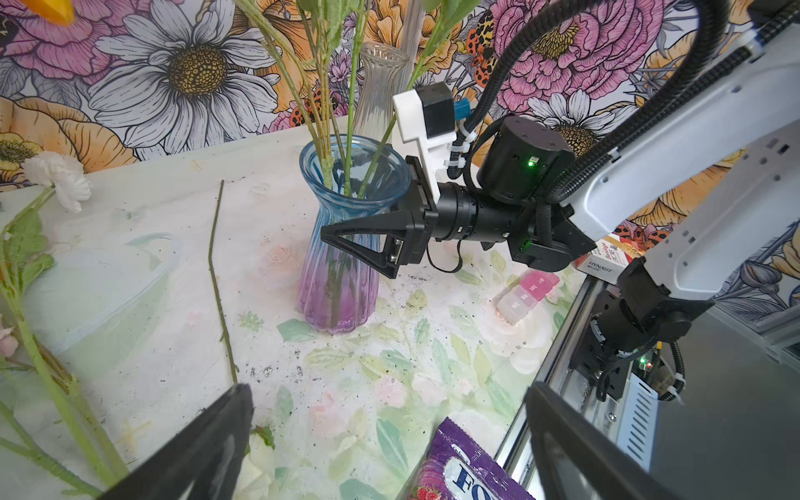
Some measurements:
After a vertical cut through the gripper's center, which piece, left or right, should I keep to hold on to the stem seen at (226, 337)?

left

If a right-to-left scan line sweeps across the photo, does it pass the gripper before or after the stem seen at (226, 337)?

before

